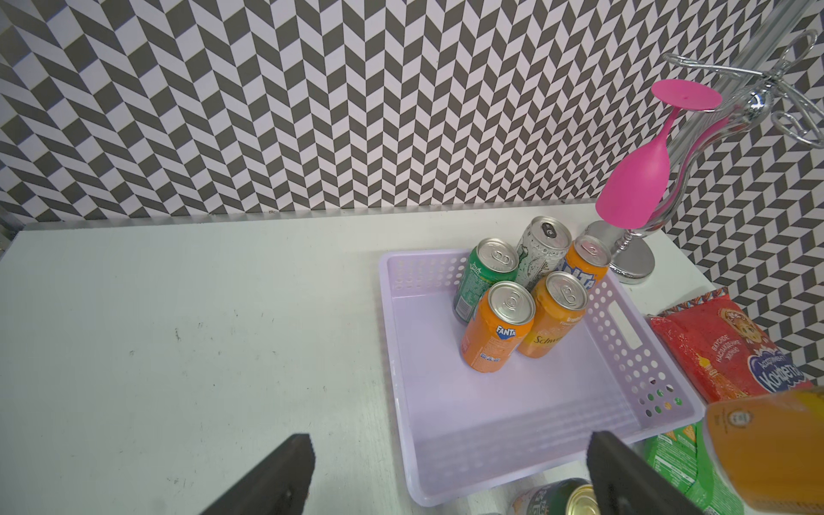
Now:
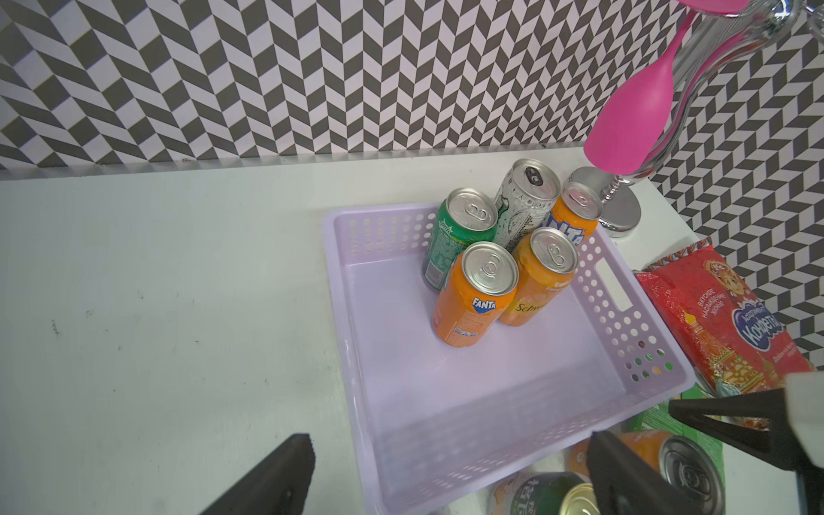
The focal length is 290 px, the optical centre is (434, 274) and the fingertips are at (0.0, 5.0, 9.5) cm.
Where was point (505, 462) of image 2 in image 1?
[521, 468]
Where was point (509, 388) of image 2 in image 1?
[528, 412]
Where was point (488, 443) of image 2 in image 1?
[507, 460]
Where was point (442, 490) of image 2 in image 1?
[467, 485]
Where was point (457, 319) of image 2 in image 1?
[482, 345]
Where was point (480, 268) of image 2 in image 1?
[503, 302]
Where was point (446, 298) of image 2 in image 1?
[474, 328]
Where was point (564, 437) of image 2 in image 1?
[574, 452]
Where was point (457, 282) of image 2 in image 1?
[484, 312]
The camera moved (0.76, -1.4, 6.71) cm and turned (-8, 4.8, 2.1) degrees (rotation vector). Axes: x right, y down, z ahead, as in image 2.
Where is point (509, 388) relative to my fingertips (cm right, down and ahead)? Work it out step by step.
Same point in image 1: (528, 412)
Lens distortion: small, but non-square pixels can throw off triangulation
Depth ≈ 33.4 cm
Right of the camera ≈ 8.5 cm
Down from the camera ≈ 12.1 cm
Offset = (right, down, depth) − fingertips = (8.5, 12.1, 33.4) − (0.0, 5.0, 9.5) = (8.5, 7.1, 23.9) cm
If I closed now, would that point be between the fingertips? no
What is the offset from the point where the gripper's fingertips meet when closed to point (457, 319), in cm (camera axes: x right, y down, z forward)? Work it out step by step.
Same point in image 1: (482, 345)
Lens distortion: small, but non-square pixels can throw off triangulation
Depth ≈ 28.2 cm
Right of the camera ≈ 2.2 cm
Down from the camera ≈ 4.1 cm
Offset = (right, down, depth) − fingertips = (2.2, 4.1, 28.2) − (0.0, 5.0, 9.5) = (2.2, -0.9, 18.7) cm
If I closed now, would that point be between the fingertips? no
